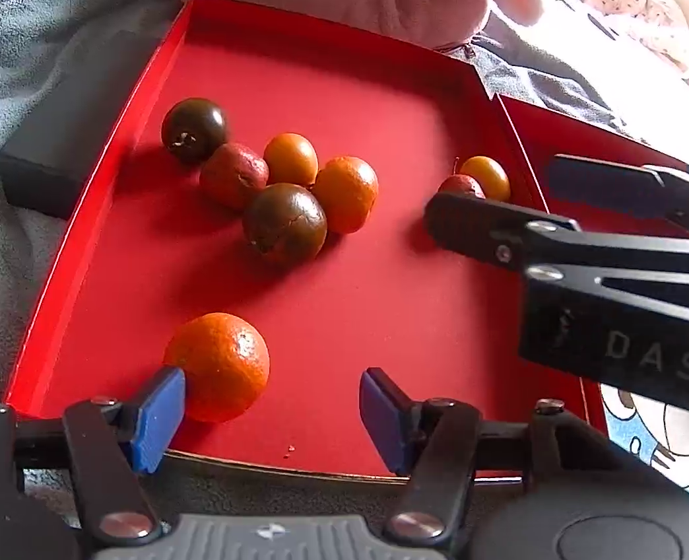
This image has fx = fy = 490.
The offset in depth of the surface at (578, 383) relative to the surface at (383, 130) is -0.113 meters.
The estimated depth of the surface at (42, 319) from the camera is 0.158 meters.
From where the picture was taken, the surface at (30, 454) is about 0.081 meters away.
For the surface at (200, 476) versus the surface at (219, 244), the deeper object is the surface at (219, 244).
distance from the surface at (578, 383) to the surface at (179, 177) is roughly 0.232 meters
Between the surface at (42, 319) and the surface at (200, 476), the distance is 0.084 meters.
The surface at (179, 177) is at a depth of 0.252 meters.
